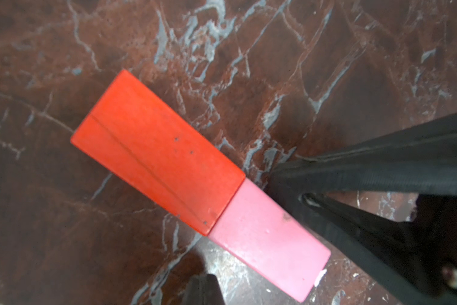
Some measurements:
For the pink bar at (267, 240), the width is 2.8 centimeters.
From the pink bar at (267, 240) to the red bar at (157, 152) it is 5.9 centimeters.
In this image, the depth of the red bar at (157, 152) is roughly 7.5 centimeters.
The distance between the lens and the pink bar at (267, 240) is 9.0 centimeters.
